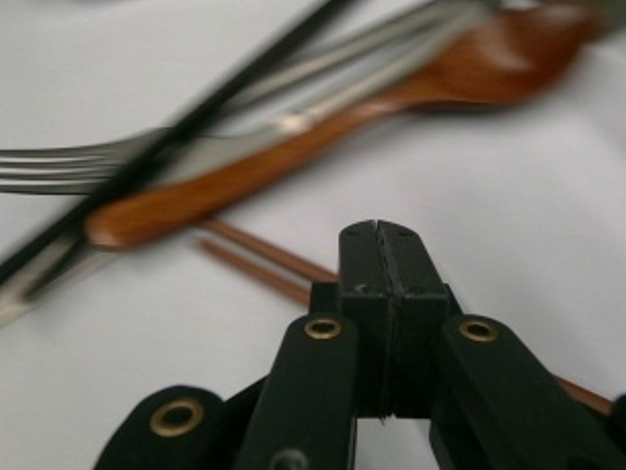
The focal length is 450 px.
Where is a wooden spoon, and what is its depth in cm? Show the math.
Location: (503, 62)
Opposite edges: (116, 250), (597, 15)
Size in the image = sqrt((597 - 116)**2 + (250 - 15)**2) = 535 px
Actual size ~ 17.7 cm
Depth = focal length * actual size / size in the image = 450 * 17.7 / 535 = 14.9 cm
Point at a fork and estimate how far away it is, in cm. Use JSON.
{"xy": [66, 169], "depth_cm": 15.0}
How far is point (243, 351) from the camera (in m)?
0.121
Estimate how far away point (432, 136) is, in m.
0.155
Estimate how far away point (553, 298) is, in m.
0.122
